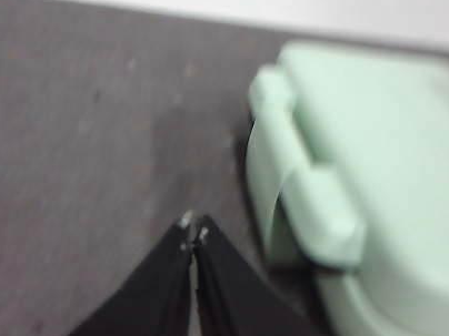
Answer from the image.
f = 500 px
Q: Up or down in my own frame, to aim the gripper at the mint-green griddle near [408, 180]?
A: In gripper coordinates, pointing straight at the mint-green griddle near [408, 180] requires the gripper to move down.
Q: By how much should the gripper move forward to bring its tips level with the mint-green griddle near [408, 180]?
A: To be level with the mint-green griddle near [408, 180], the gripper must still advance 12.0 cm.
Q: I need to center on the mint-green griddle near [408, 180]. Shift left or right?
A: To center on the mint-green griddle near [408, 180], the arm must translate right.
